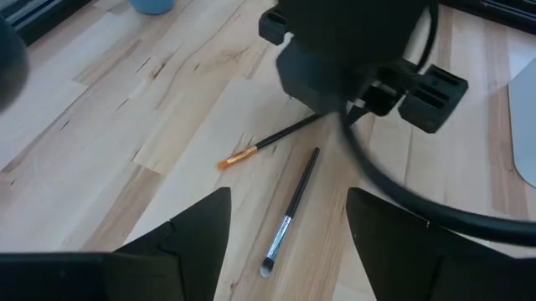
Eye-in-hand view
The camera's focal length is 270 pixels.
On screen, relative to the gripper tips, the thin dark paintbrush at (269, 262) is lower.
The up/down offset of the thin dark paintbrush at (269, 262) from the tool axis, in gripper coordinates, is 10.7 centimeters down.
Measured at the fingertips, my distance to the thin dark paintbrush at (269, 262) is 13.6 centimeters.
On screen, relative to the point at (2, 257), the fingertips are higher.
